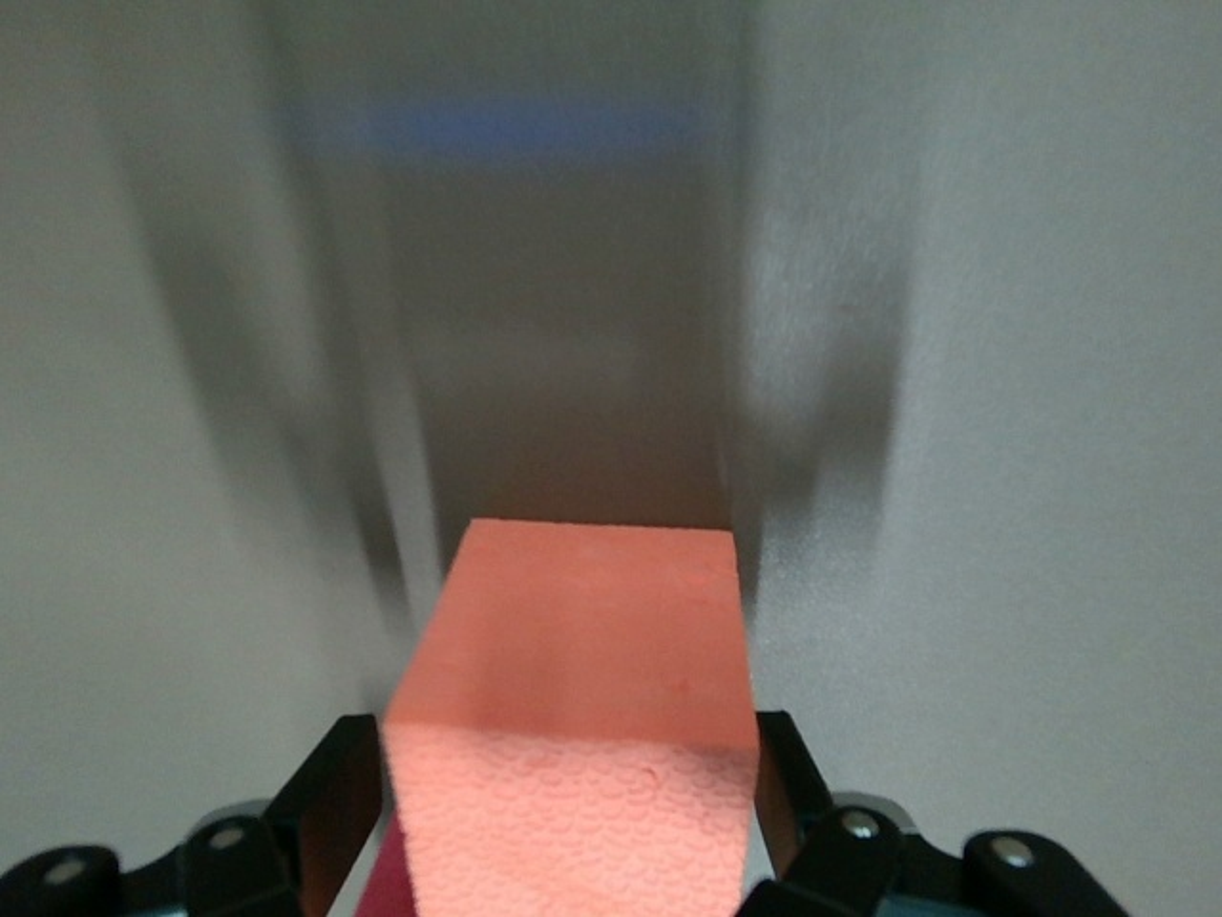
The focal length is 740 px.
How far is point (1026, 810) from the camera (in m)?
0.20
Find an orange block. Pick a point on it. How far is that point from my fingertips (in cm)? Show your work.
Where the fingertips would meet: pixel (566, 730), depth ≈ 16.4 cm
Orange block: pixel (569, 736), depth ≈ 11.1 cm
Ahead = object depth − fingertip depth = 11.1 − 16.4 = -5.3 cm
Right of the fingertips ≈ 0.4 cm
Down from the fingertips ≈ -1.8 cm
Total distance = √(ahead² + right² + down²) = √((-5.3)² + 0.4² + (-1.8)²) = 5.6 cm
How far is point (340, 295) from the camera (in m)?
0.15
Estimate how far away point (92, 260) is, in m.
0.15
